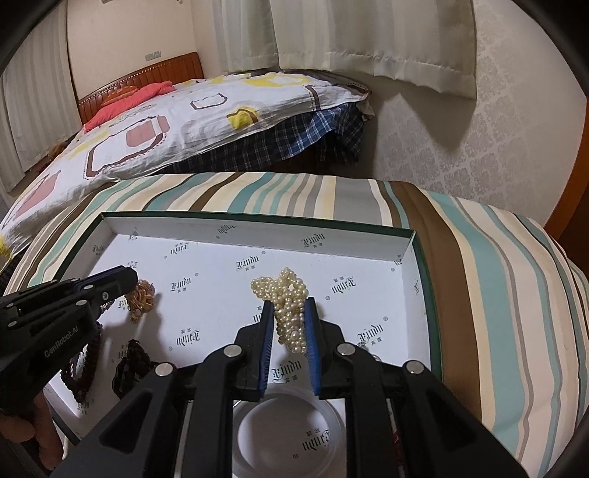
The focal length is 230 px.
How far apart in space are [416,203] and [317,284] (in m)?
0.16

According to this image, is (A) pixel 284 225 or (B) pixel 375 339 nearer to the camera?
(B) pixel 375 339

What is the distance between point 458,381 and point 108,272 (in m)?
0.26

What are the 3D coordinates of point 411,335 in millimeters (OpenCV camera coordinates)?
(82, 55, 125)

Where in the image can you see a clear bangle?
(291, 434)

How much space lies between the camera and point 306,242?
0.18 meters

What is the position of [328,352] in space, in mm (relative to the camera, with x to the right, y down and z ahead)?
(15, 37, 77)

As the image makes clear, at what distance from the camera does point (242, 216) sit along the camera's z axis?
175 mm

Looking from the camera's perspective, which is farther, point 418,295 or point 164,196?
point 164,196

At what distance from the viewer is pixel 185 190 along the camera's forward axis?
0.28 m

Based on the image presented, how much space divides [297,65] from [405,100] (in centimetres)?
48.2

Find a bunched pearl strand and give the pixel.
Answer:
[280,287]

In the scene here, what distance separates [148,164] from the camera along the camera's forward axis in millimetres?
435

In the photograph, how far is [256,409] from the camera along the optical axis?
0.357 feet

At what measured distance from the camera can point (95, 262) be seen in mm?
194

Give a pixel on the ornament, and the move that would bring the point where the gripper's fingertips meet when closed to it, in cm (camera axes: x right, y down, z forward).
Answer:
[142,296], offset (-12.1, 0.0, 2.7)

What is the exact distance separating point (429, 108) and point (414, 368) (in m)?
0.74

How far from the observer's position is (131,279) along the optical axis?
0.14 meters

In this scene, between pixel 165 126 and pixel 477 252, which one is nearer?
pixel 477 252

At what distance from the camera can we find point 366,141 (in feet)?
2.55
